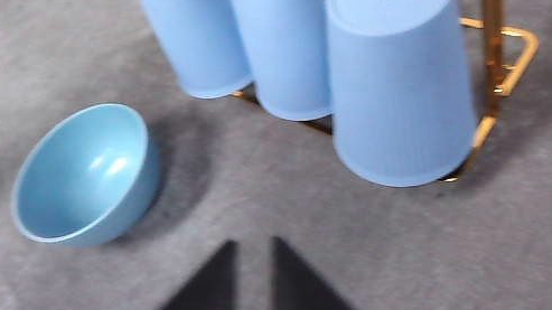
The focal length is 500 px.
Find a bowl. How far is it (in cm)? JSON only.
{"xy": [87, 174], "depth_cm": 43.8}
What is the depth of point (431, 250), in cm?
30.3
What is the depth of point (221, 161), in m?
0.410
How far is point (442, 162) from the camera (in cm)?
27.1
